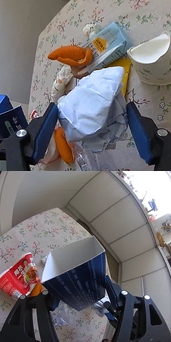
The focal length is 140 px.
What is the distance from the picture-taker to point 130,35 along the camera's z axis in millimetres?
244

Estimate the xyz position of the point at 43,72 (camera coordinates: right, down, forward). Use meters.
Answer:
(-0.133, -0.040, 0.439)

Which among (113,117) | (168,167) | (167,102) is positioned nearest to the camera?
(168,167)

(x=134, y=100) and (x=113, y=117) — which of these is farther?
(x=134, y=100)

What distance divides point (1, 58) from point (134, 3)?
0.58 metres

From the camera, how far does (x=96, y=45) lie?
247 millimetres

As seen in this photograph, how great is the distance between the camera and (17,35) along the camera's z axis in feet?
2.08

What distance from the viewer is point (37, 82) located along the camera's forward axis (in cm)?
45.9

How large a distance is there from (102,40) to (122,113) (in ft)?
0.54

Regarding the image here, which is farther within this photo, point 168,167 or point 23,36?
point 23,36

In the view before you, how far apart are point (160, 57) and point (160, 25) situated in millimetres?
124

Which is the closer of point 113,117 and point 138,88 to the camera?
point 113,117

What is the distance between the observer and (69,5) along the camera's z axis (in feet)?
1.35

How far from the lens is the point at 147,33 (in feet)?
0.72

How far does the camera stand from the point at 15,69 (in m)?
0.60

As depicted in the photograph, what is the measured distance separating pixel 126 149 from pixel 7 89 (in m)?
0.55

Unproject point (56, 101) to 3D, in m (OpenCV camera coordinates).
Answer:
(-0.071, 0.041, 0.341)

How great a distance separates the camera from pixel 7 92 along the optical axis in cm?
55.5

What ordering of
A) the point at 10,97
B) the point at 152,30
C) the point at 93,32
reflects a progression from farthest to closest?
the point at 10,97 > the point at 93,32 > the point at 152,30

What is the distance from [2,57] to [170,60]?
64.8 centimetres

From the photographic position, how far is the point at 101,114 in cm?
9.2

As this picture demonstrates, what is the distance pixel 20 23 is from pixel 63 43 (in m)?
0.45

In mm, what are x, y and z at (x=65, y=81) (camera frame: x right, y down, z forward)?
(-46, -8, 323)
